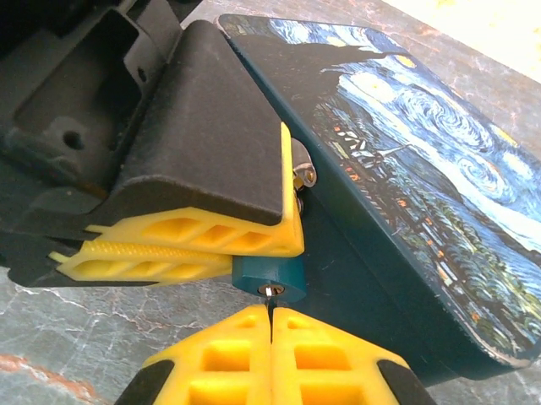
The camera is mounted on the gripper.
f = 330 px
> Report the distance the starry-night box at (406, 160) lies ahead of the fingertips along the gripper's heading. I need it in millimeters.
50 millimeters.
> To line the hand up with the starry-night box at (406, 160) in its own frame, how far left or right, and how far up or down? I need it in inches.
Right 2.0 inches, up 1.2 inches.
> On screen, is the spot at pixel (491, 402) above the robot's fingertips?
No.
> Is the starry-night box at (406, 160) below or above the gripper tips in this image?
Above.
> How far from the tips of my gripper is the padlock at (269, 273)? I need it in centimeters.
1.4 centimeters.
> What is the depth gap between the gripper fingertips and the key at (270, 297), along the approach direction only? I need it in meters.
0.011 meters.
